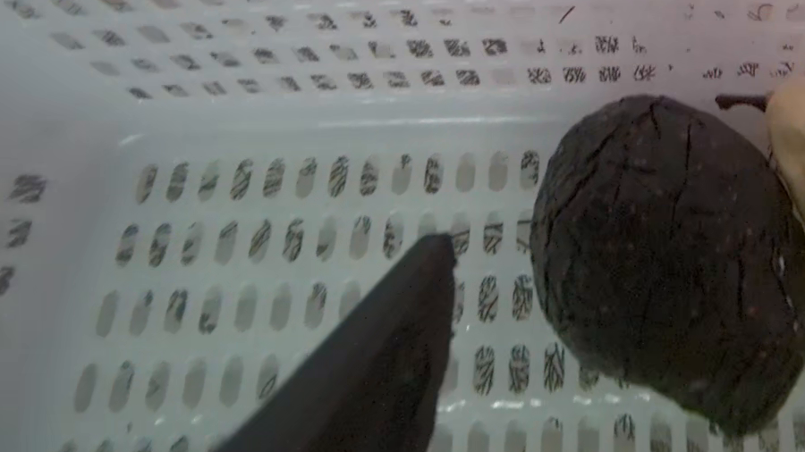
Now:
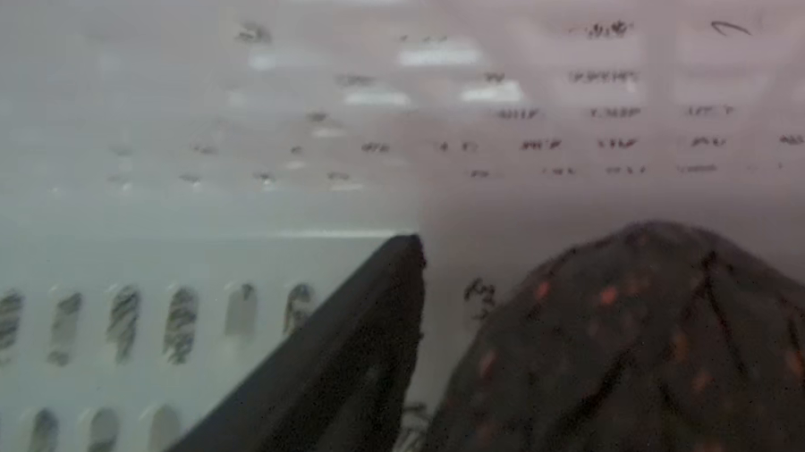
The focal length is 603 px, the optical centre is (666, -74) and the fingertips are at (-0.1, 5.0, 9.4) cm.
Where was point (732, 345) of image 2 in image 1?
[657, 131]
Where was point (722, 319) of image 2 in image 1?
[655, 123]
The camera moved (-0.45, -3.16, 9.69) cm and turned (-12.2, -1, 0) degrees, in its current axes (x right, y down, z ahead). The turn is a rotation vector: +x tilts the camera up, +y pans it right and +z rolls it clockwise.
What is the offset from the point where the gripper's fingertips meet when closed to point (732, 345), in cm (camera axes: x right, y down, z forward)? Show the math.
Match in image 1: (657, 131)
Lens distortion: small
With the camera's turn undone = (657, 131) rotated by (12.2, 1, 0) degrees = (668, -4)
Parallax in y = -4 - 345 = -349 px
Pixels from centre = -4 - (-74) = 70 px
Depth = (focal length * move down - pixels from centre * move ahead) / parallax = (603 * (-3.16) - 70 * 9.69) / (-349) = (-1905.48 - 678.3) / (-349) = -2583.78 / (-349) = 7.4 cm
Right of the camera ≈ 0.8 cm
Down from the camera ≈ 4.8 cm
Offset = (right, down, depth) - fingertips = (0.8, 4.8, 7.4) - (-0.1, 5.0, 9.4) = (0.9, -0.2, -2.0) cm
Would the fingertips close on that exact spot? maybe
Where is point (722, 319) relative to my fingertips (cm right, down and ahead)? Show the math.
Match in image 1: (655, 123)
Lens distortion: small
With the camera's turn undone = (655, 123) rotated by (12.2, 1, 0) degrees = (666, -12)
Parallax in y = -12 - 319 = -331 px
Pixels from centre = -12 - (-74) = 62 px
Depth = (focal length * move down - pixels from centre * move ahead) / parallax = (603 * (-3.16) - 62 * 9.69) / (-331) = (-1905.48 - 600.78) / (-331) = -2506.26 / (-331) = 7.6 cm
Right of the camera ≈ 0.7 cm
Down from the camera ≈ 4.6 cm
Offset = (right, down, depth) - fingertips = (0.7, 4.6, 7.6) - (-0.1, 5.0, 9.4) = (0.8, -0.4, -1.8) cm
Would the fingertips close on that exact spot? maybe
